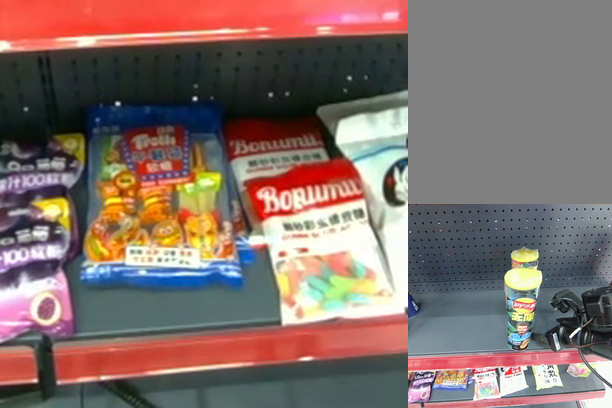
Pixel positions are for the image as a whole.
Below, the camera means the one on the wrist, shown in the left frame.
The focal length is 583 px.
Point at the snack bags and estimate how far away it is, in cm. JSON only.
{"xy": [155, 194], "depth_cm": 62.0}
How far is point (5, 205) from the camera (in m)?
0.64
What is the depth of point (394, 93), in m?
0.73
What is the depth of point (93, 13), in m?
0.26
